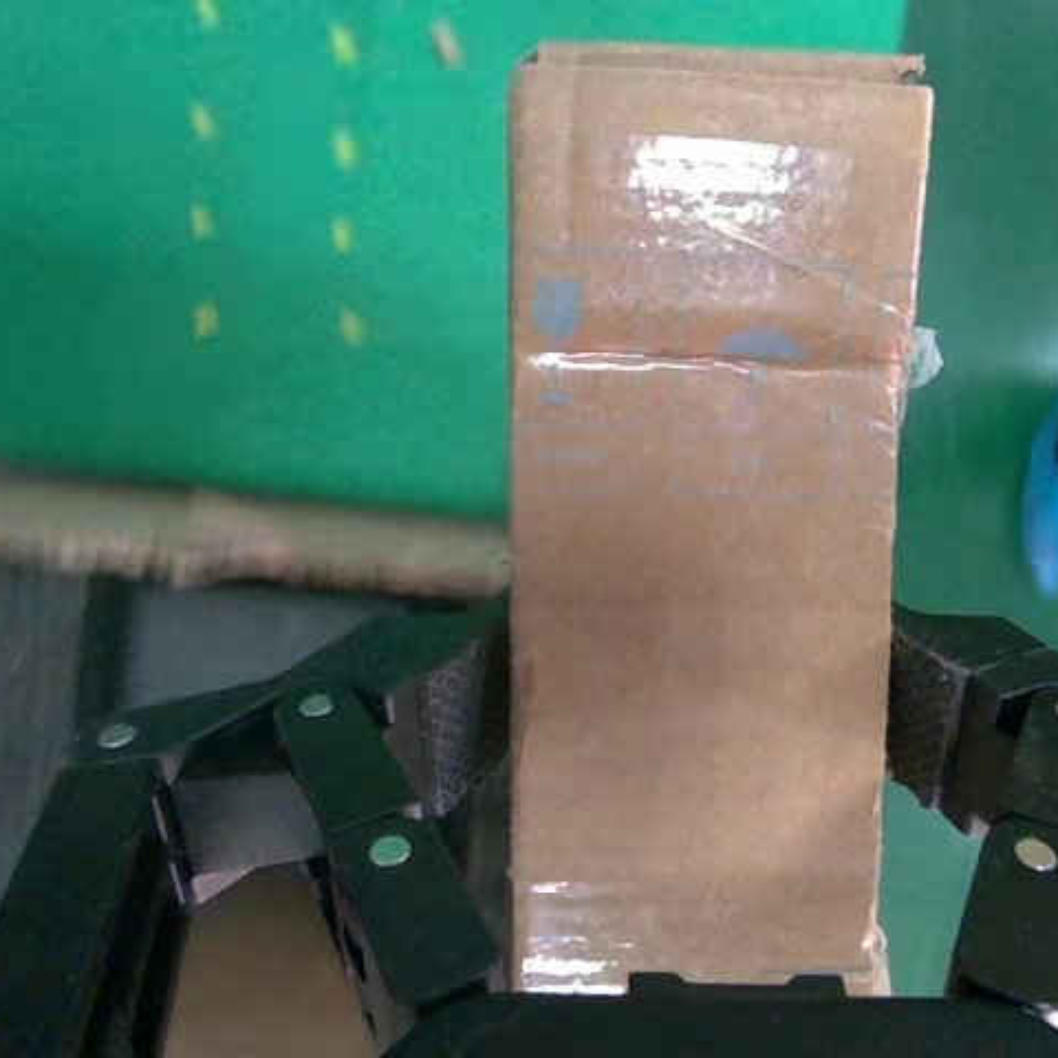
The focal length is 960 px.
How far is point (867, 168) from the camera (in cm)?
11.6
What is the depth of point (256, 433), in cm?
51.9
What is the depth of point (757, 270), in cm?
11.9
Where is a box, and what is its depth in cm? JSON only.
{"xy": [713, 166], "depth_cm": 11.6}
